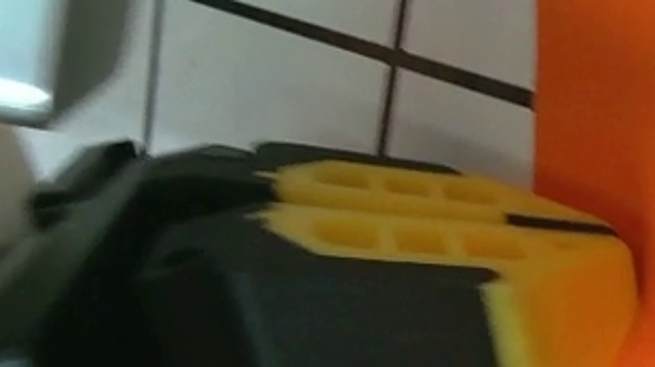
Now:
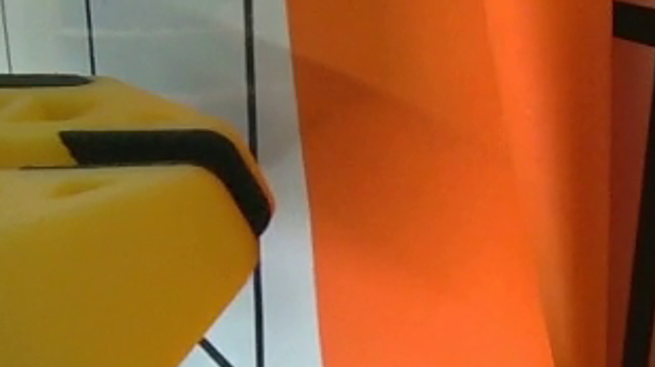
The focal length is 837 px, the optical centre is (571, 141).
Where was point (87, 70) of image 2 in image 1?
[139, 138]
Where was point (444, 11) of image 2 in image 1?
[619, 149]
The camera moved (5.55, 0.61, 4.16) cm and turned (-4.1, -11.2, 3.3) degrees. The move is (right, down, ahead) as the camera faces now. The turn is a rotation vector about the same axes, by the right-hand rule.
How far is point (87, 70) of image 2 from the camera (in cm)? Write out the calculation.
In image 1: (139, 138)
Lens distortion: small
Without the rotation = (139, 138) rotated by (4.1, 11.2, -3.3) degrees = (328, 99)
Shift in x = 328 - 87 = 241 px
Pixels from centre = 328 - 571 = -243 px
Depth = (focal length * move right - pixels from centre * move ahead) / shift = (837 * 5.55 - (-243) * 4.16) / 241 = (4645.35 - (-1010.88)) / 241 = 5656.23 / 241 = 23.5 cm
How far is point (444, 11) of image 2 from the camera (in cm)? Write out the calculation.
In image 1: (619, 149)
Lens distortion: small
Without the rotation = (619, 149) rotated by (4.1, 11.2, -3.3) degrees = (786, 80)
Shift in x = 786 - 444 = 342 px
Pixels from centre = 786 - 571 = 215 px
Depth = (focal length * move right - pixels from centre * move ahead) / shift = (837 * 5.55 - 215 * 4.16) / 342 = (4645.35 - 894.4) / 342 = 3750.95 / 342 = 11.0 cm
